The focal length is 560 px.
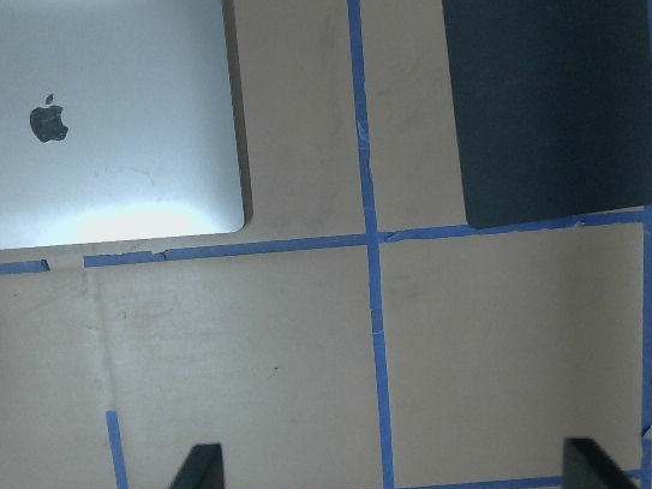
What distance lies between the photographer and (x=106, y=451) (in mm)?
515

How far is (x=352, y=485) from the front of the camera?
20.11 inches

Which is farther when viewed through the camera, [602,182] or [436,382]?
[436,382]

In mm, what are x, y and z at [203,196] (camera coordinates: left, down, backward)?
(101, -40, -468)

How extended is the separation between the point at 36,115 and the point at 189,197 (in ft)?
0.451

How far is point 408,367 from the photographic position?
0.492 m

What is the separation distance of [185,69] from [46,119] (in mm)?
121

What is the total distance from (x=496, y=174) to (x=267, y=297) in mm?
221

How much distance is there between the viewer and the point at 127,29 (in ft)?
1.483

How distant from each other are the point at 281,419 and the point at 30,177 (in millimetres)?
297

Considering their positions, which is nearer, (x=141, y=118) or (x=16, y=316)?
(x=141, y=118)

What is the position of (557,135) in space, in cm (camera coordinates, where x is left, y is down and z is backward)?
(-19.1, -9.0, -45.5)

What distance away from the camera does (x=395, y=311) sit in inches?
19.08

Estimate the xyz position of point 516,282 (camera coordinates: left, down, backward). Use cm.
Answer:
(-16.5, 3.3, -47.7)

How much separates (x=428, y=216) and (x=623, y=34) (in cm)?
21.4

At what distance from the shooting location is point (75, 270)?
0.491 meters

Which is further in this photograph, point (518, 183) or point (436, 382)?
point (436, 382)

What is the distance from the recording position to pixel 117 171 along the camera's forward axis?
0.467m

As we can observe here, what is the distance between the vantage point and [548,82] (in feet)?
1.473

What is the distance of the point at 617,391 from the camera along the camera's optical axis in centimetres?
48.7

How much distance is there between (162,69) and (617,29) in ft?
1.204
